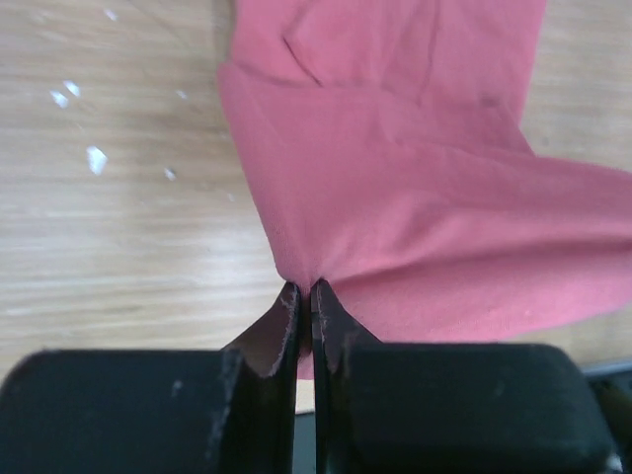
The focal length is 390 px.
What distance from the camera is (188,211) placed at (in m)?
0.280

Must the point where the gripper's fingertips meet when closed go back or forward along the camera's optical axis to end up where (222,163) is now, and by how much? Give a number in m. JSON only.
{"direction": "forward", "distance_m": 0.129}

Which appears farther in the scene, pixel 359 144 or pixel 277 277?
pixel 277 277

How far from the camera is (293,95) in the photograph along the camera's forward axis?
256 millimetres

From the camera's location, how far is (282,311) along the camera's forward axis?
0.351 ft

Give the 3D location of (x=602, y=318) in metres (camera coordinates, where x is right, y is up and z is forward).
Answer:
(0.321, -0.089, 0.430)

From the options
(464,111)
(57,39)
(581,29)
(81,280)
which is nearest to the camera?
(57,39)

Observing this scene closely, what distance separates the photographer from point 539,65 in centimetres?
32.9

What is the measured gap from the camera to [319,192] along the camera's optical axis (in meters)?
0.256

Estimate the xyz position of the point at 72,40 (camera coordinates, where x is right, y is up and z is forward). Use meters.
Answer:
(-0.151, 0.122, 0.237)

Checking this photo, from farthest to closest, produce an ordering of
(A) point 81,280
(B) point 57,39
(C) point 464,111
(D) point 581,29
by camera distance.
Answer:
1. (D) point 581,29
2. (C) point 464,111
3. (A) point 81,280
4. (B) point 57,39

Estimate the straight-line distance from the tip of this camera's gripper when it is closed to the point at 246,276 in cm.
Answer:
16.4

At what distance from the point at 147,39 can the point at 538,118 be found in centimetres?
32.1

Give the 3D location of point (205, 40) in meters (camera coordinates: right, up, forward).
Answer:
(-0.074, 0.132, 0.257)

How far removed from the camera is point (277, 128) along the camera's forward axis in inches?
9.83

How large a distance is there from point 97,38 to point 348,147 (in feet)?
0.566

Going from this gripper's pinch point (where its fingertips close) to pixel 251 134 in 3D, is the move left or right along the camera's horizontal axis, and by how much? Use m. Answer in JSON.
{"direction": "left", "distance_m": 0.038}

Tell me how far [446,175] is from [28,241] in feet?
0.962

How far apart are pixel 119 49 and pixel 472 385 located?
0.286m

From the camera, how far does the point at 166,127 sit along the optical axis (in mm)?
263

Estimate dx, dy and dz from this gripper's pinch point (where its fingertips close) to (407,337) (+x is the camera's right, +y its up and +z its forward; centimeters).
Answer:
(4.7, -2.9, 3.7)

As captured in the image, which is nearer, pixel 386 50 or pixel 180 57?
pixel 180 57

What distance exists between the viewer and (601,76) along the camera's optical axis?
1.146ft

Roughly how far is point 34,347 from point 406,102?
32.2 centimetres

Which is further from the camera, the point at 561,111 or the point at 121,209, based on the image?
the point at 561,111

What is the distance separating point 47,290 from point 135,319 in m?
0.061

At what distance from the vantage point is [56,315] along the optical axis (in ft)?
0.895
